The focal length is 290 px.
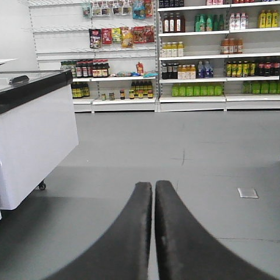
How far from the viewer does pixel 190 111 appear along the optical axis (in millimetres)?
3771

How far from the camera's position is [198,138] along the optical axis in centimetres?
283.6

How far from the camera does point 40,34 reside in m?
4.116

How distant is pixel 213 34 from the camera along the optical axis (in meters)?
3.514

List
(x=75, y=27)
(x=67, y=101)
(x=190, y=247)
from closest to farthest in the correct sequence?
(x=190, y=247) < (x=67, y=101) < (x=75, y=27)

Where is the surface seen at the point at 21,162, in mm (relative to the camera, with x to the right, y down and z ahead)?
(-536, 101, 1339)

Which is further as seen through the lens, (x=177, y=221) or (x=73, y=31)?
(x=73, y=31)

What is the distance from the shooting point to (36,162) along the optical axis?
1457mm

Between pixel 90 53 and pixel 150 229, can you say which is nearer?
pixel 150 229

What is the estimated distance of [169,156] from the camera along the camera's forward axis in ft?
8.164

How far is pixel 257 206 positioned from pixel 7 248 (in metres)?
1.403

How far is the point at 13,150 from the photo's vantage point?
127.3cm

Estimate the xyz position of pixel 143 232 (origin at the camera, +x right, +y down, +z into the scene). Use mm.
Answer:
(1, 25, 80)

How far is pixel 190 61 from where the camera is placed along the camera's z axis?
3.835m

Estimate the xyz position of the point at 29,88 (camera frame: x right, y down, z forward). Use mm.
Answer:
(-519, -241, 1378)

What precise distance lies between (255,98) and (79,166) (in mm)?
2402

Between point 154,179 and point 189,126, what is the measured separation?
1242 mm

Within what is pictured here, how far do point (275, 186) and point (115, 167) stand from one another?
1186 mm

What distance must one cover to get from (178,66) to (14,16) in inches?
93.80

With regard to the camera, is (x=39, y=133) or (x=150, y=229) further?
(x=39, y=133)

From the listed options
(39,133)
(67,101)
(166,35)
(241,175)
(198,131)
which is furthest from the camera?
(166,35)

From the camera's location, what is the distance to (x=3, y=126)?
1207mm

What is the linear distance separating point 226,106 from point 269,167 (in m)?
1.635
